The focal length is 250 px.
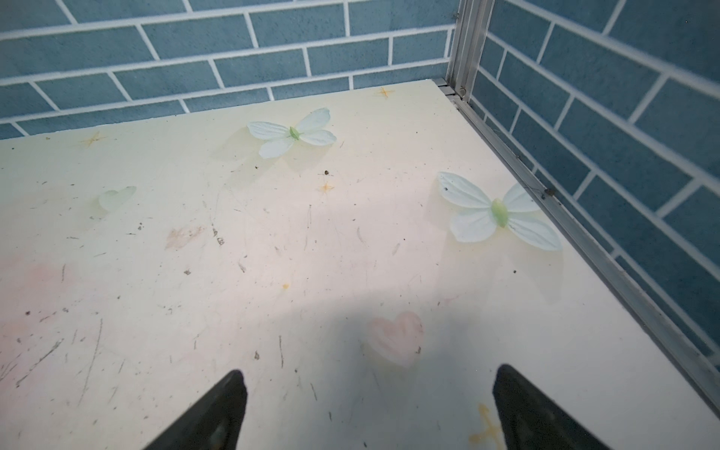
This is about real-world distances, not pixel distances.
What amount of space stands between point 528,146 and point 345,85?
268mm

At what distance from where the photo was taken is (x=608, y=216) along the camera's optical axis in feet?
0.785

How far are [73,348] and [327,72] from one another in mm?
380

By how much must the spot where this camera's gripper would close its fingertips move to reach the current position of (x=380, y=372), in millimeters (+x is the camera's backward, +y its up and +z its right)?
(-57, -26, 10)

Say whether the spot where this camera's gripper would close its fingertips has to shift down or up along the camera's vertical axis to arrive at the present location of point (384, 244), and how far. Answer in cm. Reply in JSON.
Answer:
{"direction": "up", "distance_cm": 4.3}

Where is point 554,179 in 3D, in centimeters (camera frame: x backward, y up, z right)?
(-29.1, 6.0, 21.6)

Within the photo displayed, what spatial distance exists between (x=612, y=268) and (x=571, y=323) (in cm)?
10.1

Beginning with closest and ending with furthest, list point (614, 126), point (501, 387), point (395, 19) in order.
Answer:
point (501, 387) → point (614, 126) → point (395, 19)

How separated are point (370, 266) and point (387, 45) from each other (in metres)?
0.326

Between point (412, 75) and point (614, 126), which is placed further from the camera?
point (412, 75)

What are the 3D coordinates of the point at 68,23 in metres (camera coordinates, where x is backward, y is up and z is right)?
(-0.284, 0.221, -0.330)

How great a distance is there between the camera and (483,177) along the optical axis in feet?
0.819

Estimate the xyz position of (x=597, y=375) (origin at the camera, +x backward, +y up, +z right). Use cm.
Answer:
(-14.6, -7.6, 13.4)

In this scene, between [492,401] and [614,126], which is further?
[614,126]

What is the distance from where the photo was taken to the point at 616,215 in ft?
0.765

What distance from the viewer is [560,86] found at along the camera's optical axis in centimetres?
26.4

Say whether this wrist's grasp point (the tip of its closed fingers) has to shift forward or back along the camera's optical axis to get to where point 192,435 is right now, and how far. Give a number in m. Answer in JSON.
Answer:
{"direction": "back", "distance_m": 0.032}

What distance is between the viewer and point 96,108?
0.342 meters

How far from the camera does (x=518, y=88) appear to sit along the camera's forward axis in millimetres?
319

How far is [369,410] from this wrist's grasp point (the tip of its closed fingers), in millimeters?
61

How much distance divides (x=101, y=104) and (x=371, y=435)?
49.0 centimetres

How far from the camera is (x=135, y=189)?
25.6 centimetres

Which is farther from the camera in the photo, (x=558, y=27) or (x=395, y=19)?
(x=395, y=19)

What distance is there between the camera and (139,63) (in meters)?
0.319

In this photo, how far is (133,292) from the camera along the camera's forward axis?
7.39 inches

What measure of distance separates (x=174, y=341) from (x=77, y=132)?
358 millimetres

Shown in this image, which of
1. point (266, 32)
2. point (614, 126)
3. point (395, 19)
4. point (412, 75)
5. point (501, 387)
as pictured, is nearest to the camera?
point (501, 387)
